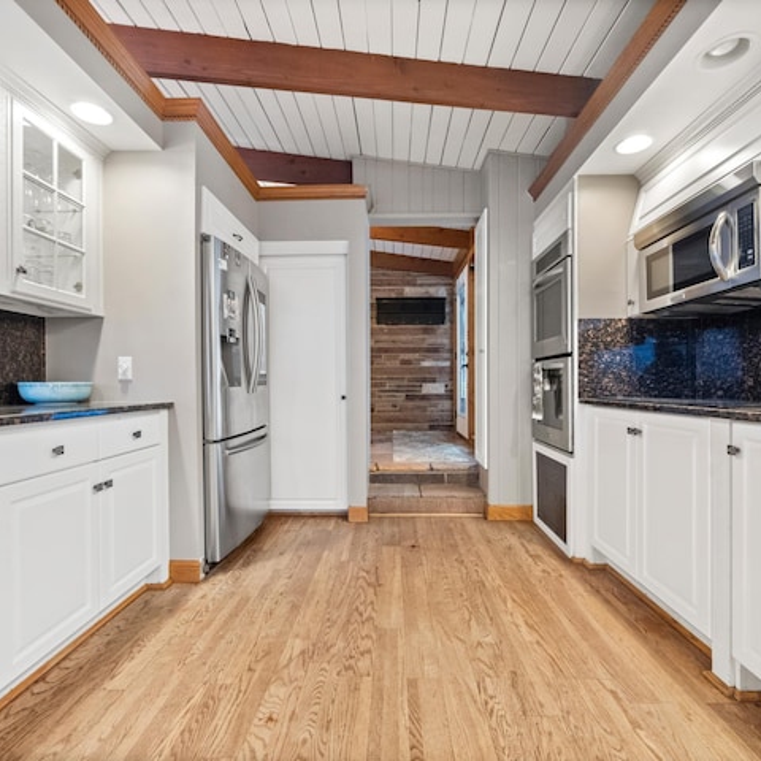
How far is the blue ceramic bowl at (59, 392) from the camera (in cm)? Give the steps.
Endpoints: (17, 392), (92, 392)
True span: about 31.8 cm
Span in pixels = 92 - 17 = 75 px
Focal length: about 480 px
Depth = focal length * true span / span in pixels = 480 * 31.8 / 75 = 203.5 cm
